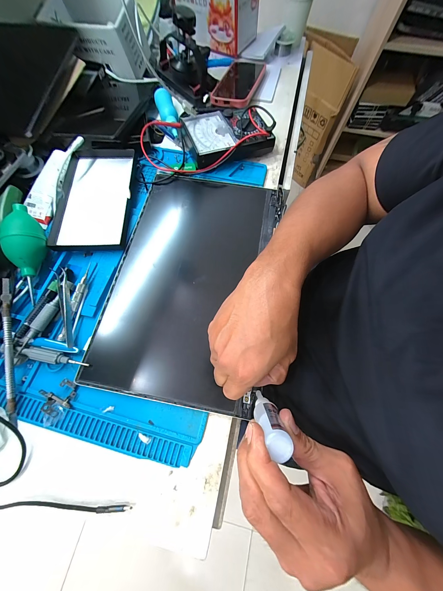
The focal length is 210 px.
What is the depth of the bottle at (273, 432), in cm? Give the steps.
Opposite edges: (256, 391), (287, 462)
Real size parallel to the image plane ~ 7.3 cm
Size in pixels = sqrt((287 - 256)**2 + (462 - 391)**2) = 77 px
Depth = focal length * real size / size in pixels = 210 * 7.3 / 77 = 19.9 cm
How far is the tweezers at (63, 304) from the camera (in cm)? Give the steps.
Opposite edges: (61, 268), (69, 348)
Real size parallel to the image plane ~ 10.8 cm
Size in pixels = sqrt((69 - 61)**2 + (348 - 268)**2) = 80 px
Depth = focal length * real size / size in pixels = 210 * 10.8 / 80 = 28.4 cm
